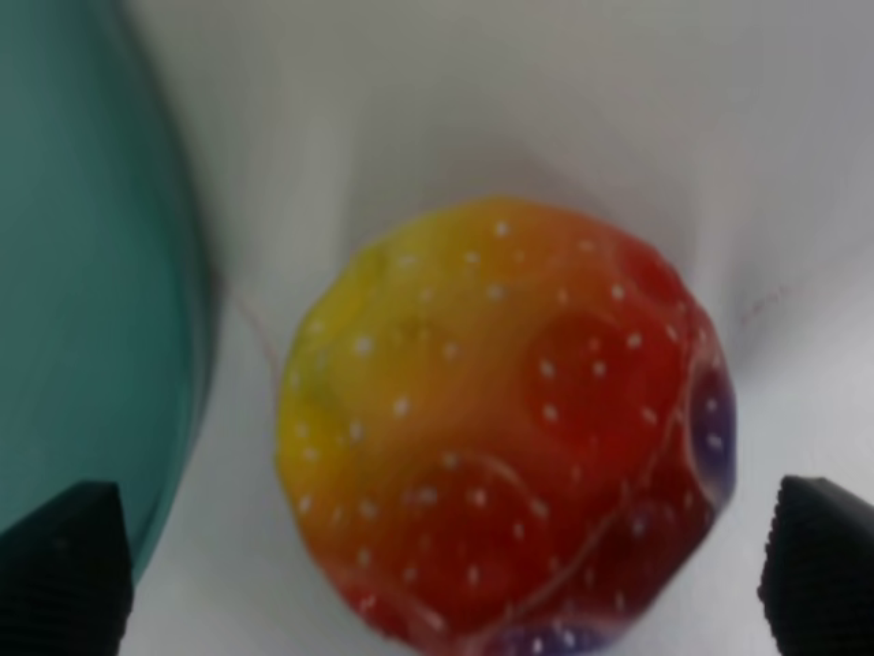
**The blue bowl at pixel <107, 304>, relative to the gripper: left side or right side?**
left

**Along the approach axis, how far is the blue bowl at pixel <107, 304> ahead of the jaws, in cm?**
6 cm

